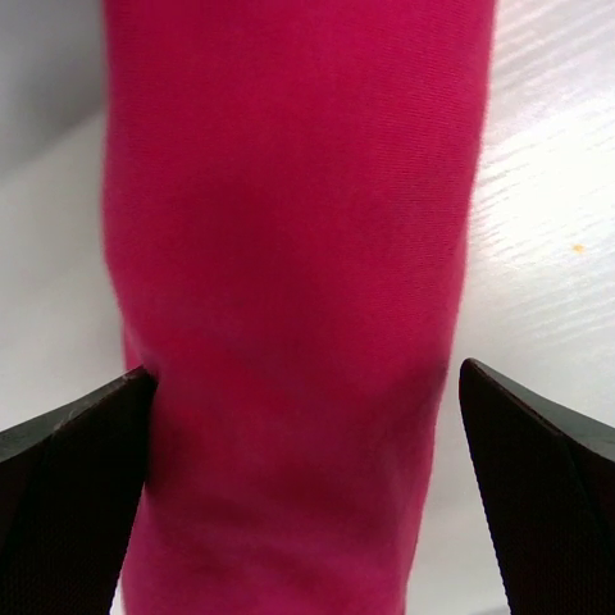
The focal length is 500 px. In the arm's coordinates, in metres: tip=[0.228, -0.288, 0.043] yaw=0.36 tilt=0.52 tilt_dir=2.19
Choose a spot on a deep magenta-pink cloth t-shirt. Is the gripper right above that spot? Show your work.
Deep magenta-pink cloth t-shirt: at (295, 137)
Where the gripper would land: (306, 372)
Error right in the picture ~ 0.000 m
Error up in the picture ~ 0.066 m
Picture right, in the arm's axes = (cos(yaw), sin(yaw)) = (cos(0.36), sin(0.36)) = (0.936, 0.352)
Picture up, in the arm's axes = (-sin(yaw), cos(yaw)) = (-0.352, 0.936)
Move = error right * picture right + error up * picture up = 0.000 * (0.936, 0.352) + 0.066 * (-0.352, 0.936) = (-0.023, 0.062) m
New position = tip + move = (0.228, -0.288) + (-0.023, 0.062) = (0.205, -0.226) m
Distance to move = sqrt((-0.023)**2 + 0.062**2) = 0.066 m
Lined up (within 0.02 m)? 0.066 >= 0.02, so no
